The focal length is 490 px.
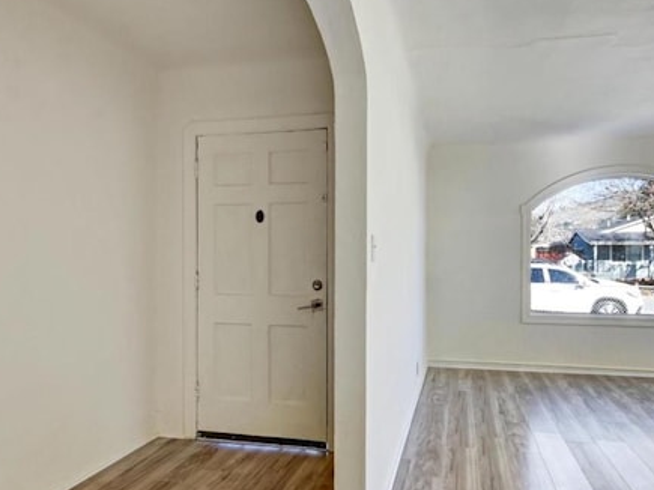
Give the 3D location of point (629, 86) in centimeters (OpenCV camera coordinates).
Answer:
(220, -115, 350)

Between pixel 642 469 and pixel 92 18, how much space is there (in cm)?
410

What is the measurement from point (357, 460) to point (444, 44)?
2306mm

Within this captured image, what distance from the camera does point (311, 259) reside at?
319cm

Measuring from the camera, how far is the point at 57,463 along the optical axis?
2.63 m

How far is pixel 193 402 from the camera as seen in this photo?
11.1 ft

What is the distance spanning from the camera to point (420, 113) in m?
4.17

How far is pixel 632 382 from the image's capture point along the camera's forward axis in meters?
4.78

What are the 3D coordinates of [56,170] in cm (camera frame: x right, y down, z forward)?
(-145, -40, 265)

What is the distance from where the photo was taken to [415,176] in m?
4.08

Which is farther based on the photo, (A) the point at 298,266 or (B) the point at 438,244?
(B) the point at 438,244

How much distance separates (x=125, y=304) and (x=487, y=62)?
9.16ft

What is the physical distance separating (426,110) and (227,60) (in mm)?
1769

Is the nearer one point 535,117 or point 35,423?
point 35,423

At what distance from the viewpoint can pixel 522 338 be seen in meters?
5.30

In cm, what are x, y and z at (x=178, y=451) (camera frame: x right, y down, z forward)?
(-95, 133, 315)

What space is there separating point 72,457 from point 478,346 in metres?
4.10

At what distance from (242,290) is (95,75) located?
5.20 feet

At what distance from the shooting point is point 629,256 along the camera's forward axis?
515 cm

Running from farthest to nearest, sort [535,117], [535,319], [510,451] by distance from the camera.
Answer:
[535,319] → [535,117] → [510,451]

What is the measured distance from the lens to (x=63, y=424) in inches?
105

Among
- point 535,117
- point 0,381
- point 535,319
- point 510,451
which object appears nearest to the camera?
point 0,381

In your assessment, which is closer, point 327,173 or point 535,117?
point 327,173
